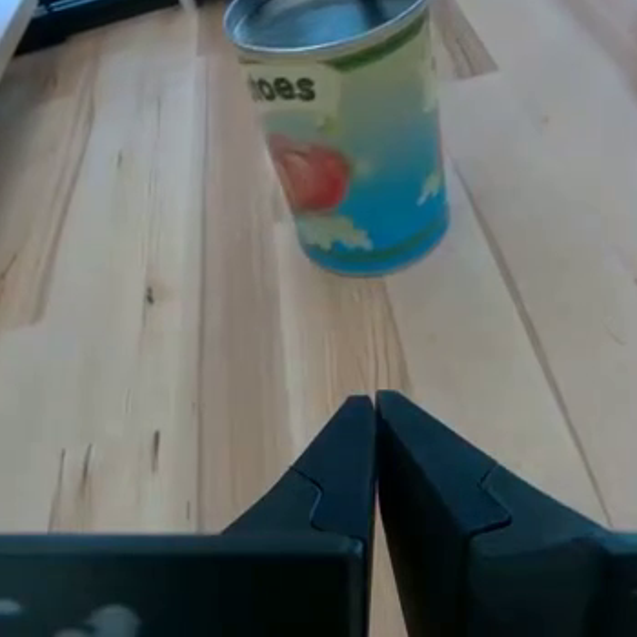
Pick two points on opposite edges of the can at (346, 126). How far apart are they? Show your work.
Physical size ≈ 6.3 cm
Edges: (264, 133), (436, 119)
Size in pixels = √((436 - 264)² + (133 - 119)²) = 173 px
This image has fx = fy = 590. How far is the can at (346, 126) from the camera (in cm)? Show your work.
Depth = focal length · physical size / size in pixels = 590 · 6.3 / 173 = 21.5 cm
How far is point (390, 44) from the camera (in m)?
0.184
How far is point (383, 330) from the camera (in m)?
0.226
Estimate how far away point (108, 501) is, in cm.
20.5
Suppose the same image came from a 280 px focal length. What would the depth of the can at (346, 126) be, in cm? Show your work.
Depth = focal length · physical size / size in pixels = 280 · 6.3 / 173 = 10.2 cm
